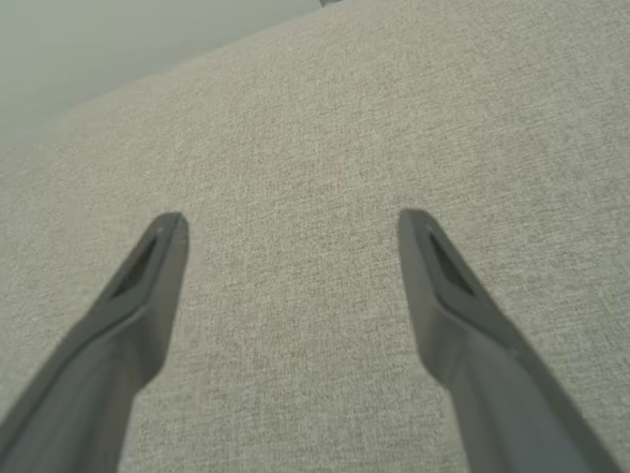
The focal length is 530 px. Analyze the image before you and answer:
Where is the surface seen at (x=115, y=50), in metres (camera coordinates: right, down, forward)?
(-0.305, -0.282, 0.761)

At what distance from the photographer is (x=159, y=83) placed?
44.8 cm

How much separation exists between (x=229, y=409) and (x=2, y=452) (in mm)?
159

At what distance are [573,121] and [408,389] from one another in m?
0.139

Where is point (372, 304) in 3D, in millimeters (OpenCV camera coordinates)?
(23, 27, 217)

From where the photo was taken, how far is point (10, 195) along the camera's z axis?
39.9 cm

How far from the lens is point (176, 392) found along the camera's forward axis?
226mm

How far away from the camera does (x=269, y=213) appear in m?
0.269

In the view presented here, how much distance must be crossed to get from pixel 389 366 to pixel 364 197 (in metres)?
0.083

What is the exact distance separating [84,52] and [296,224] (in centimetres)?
67.1

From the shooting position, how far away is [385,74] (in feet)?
1.014

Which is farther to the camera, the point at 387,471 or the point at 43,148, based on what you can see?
the point at 43,148

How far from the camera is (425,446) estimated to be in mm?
182

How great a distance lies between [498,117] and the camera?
25.3 centimetres

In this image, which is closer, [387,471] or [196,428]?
[387,471]

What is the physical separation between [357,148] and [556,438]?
220 millimetres

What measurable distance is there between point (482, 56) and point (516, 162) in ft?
0.278

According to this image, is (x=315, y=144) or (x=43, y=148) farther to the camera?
(x=43, y=148)

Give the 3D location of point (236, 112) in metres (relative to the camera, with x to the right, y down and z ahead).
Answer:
(-0.053, -0.083, 0.346)

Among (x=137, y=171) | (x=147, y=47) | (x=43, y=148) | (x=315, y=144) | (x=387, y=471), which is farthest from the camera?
(x=147, y=47)

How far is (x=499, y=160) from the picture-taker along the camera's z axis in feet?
0.780

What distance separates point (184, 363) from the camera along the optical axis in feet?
0.762

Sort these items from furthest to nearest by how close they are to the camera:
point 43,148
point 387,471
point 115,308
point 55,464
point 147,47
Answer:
point 147,47
point 43,148
point 387,471
point 115,308
point 55,464
